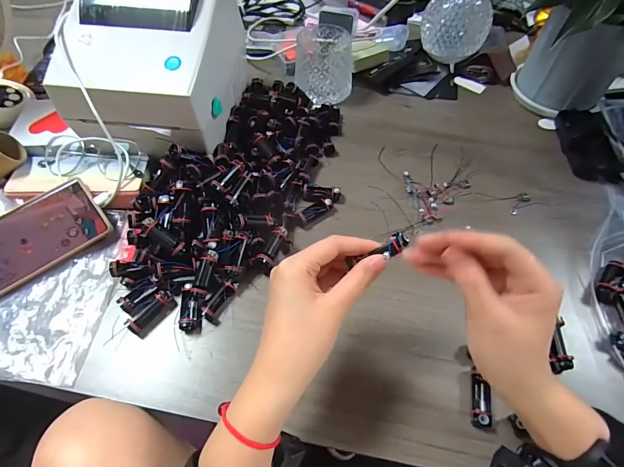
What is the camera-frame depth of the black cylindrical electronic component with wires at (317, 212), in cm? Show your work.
Opposite edges: (299, 220), (332, 201)
Physical size parallel to the image plane ≈ 4.6 cm
Apparent size = sqrt((332 - 299)^2 + (220 - 201)^2) = 38 px
Focal length ≈ 360 px
Distance = focal length * physical size / apparent size = 360 * 4.6 / 38 = 43.6 cm
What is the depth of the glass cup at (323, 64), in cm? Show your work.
Opposite edges: (323, 24), (323, 104)
Physical size parallel to the image plane ≈ 12.0 cm
Apparent size = 104 - 24 = 80 px
Distance = focal length * physical size / apparent size = 360 * 12.0 / 80 = 54.0 cm
